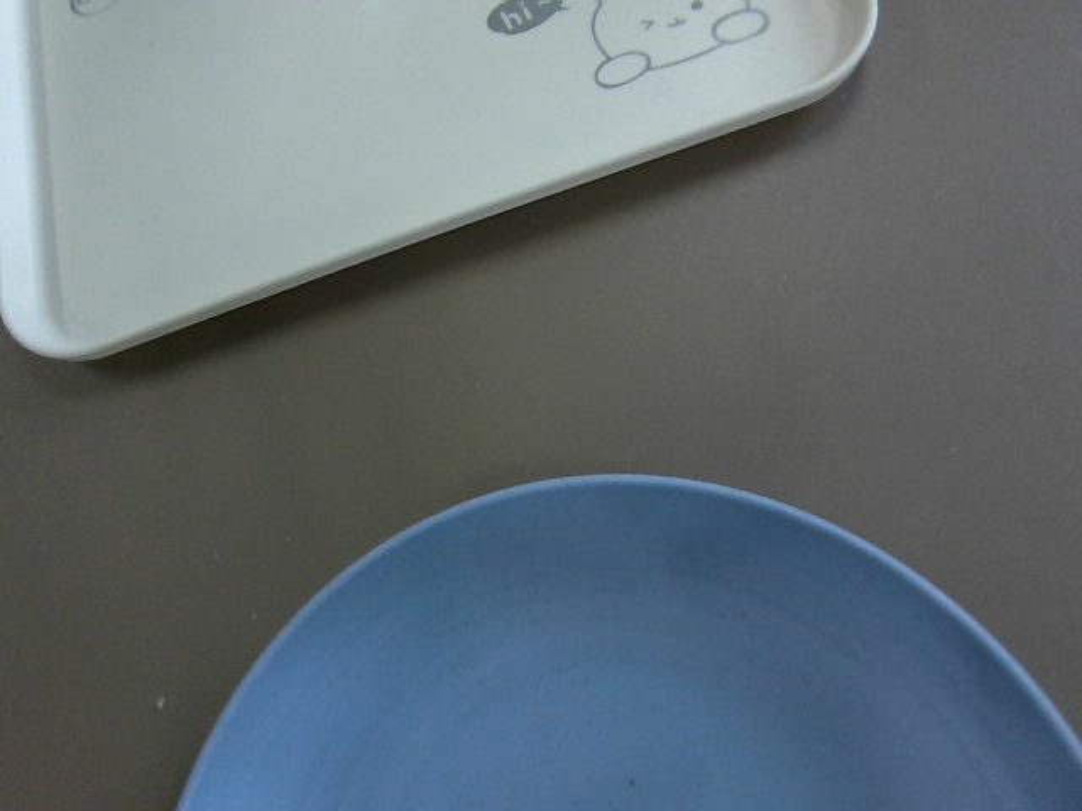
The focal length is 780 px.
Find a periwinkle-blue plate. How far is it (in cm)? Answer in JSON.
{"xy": [595, 642], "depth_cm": 21.2}
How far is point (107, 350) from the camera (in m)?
0.259
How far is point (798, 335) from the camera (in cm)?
23.2
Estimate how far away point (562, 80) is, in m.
0.270
